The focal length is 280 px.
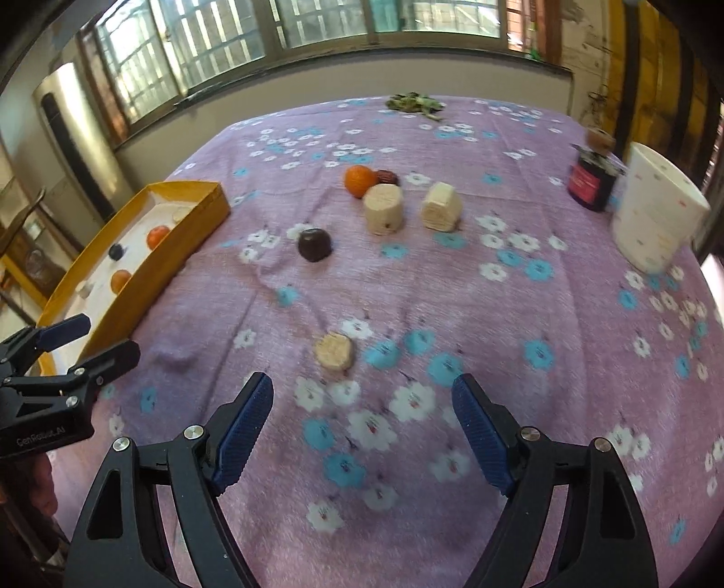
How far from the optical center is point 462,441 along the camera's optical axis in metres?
0.131

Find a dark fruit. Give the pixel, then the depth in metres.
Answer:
(313, 244), 0.212 metres

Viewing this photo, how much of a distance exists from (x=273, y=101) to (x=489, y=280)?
1.380 m

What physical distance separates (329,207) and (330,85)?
113.1 cm

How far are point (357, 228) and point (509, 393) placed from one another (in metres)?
0.179

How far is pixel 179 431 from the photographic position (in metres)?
0.151

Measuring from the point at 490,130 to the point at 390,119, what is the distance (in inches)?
6.83

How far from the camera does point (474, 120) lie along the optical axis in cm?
38.3

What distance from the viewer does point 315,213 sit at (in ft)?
0.854

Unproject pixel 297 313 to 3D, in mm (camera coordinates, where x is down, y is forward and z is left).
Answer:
(8, 195, 44)

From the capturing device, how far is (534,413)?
12.9 cm

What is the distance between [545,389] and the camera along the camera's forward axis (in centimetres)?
13.5

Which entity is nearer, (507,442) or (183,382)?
(507,442)

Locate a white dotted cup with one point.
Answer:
[656,222]

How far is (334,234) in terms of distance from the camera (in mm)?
238

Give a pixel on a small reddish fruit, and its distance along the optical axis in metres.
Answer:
(388, 177), 0.260 metres

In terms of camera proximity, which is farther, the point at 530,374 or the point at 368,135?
the point at 368,135

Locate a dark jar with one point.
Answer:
[593,181]

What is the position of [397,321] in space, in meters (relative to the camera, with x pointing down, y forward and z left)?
(0.013, 0.180, -0.025)

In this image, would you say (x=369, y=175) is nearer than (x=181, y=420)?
No

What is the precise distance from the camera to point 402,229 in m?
0.230
